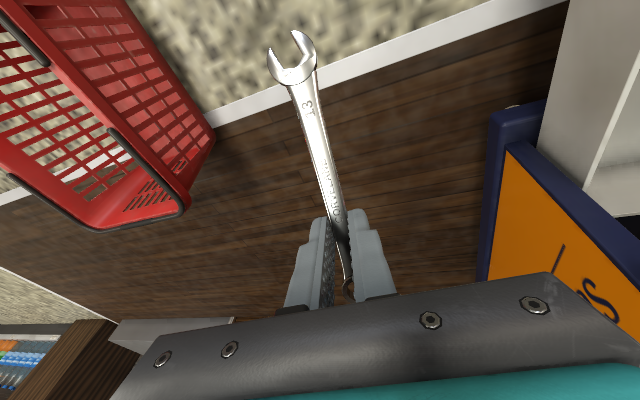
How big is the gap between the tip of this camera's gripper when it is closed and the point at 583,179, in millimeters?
350

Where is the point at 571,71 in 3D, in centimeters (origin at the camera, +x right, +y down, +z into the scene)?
(30.1, -15.4, 27.8)

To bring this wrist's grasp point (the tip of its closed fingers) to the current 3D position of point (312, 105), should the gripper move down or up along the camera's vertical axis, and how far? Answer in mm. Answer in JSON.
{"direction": "up", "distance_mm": 73}

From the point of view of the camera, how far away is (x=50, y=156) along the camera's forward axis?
702 millimetres

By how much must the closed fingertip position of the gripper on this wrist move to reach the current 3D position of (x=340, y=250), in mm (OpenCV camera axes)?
(0, 16, 0)

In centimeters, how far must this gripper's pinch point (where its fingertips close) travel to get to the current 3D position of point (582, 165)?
34.7

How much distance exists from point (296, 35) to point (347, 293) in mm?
161

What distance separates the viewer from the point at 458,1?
36.3cm

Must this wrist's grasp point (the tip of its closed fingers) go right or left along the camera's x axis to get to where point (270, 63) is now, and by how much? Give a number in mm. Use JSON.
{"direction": "left", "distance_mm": 43}

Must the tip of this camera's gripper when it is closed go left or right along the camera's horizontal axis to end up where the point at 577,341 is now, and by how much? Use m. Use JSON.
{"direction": "right", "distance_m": 0.031}

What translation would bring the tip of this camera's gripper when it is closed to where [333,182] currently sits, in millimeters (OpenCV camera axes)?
(-5, -28, -7)

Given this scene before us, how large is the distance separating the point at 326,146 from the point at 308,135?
0.013 m

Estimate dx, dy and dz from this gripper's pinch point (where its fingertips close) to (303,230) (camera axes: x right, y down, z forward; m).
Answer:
(-0.069, 0.085, 0.625)

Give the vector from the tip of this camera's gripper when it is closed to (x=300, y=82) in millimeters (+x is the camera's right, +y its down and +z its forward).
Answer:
(-25, -86, -15)

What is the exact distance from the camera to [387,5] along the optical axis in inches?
14.83

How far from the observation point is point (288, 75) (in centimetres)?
13.6

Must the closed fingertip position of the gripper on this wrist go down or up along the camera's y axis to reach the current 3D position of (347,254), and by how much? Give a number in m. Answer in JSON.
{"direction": "down", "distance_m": 0.018}

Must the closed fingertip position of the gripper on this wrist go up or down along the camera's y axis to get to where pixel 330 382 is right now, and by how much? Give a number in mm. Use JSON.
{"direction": "down", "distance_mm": 19}

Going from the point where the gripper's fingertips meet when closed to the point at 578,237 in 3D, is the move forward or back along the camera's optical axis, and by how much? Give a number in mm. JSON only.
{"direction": "forward", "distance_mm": 115}
